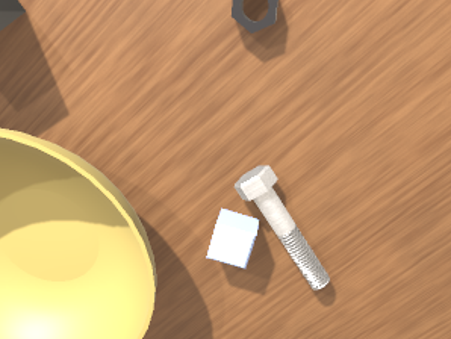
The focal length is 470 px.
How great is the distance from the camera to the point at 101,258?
1.202 feet

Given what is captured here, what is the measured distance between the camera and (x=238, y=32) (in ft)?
1.01

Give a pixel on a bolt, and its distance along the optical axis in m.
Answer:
[282,222], 0.321 m

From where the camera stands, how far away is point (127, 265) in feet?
1.17

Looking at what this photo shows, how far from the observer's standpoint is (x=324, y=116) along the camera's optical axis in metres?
0.32

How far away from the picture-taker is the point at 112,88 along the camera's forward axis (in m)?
0.33

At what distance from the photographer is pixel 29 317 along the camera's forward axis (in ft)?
1.24

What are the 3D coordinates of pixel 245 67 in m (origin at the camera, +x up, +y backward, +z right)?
(0.063, -0.314, 0.015)

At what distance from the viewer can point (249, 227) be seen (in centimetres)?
32.5

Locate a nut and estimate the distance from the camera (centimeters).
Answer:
(238, 5), 29.1 centimeters

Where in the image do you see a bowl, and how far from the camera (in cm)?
(3,256), 37.8 cm

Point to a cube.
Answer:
(234, 238)

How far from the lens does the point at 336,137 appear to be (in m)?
0.32
